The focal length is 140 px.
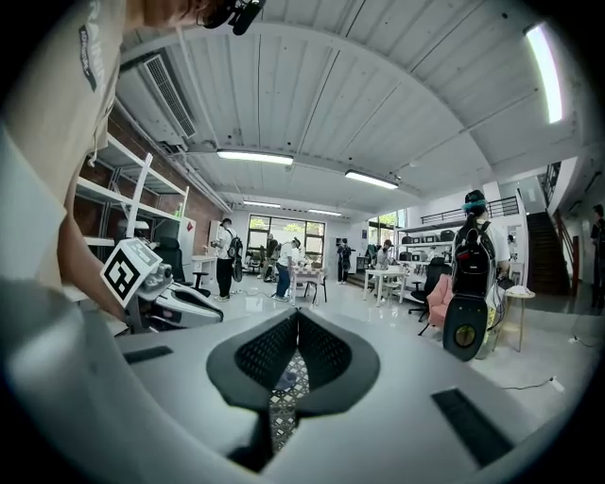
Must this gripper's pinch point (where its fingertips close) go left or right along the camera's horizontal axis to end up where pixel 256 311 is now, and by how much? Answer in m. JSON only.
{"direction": "left", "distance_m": 0.833}

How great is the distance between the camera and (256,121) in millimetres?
1707

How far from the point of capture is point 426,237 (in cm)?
275.2

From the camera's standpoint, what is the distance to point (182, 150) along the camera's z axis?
69.91 inches

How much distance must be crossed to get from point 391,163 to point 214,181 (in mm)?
4565

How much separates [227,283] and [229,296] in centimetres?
30.5

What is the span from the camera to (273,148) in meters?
2.359

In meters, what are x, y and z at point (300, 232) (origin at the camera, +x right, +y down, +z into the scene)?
(-0.100, -0.268, 4.859)

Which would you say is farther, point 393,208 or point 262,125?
point 393,208

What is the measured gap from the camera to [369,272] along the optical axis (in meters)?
3.299

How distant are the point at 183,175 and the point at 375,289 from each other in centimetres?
555.9

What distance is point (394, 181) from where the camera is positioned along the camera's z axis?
2895 mm

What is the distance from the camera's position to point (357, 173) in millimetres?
2332

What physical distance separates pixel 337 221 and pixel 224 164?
3.914m

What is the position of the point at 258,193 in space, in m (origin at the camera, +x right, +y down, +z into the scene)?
(-1.361, -1.426, 4.153)

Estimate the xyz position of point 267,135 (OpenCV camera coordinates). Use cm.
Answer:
(-59.2, -171.8, 201.4)

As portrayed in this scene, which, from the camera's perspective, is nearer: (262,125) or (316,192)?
(262,125)

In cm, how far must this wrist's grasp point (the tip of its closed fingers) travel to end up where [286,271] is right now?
301.4

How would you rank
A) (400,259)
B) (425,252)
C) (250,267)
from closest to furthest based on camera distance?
(425,252) < (400,259) < (250,267)

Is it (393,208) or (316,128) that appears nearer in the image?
(316,128)

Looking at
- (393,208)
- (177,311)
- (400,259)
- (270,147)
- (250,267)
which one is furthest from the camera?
(250,267)

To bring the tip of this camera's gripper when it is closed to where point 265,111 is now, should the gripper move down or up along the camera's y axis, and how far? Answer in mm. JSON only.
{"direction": "up", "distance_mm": 1815}

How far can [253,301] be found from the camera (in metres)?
2.812

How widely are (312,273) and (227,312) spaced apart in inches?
68.86

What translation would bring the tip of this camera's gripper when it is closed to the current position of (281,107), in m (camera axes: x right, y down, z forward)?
(-0.281, -1.804, 1.369)

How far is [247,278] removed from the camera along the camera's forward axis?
458.3 cm

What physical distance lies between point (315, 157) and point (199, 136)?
2.177m
